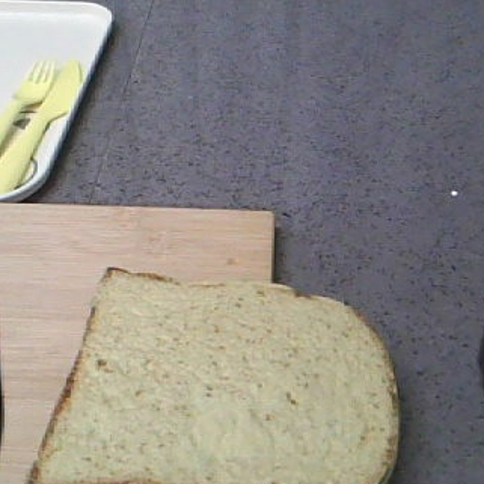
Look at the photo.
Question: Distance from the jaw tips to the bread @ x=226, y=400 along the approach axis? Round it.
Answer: around 0.16 m

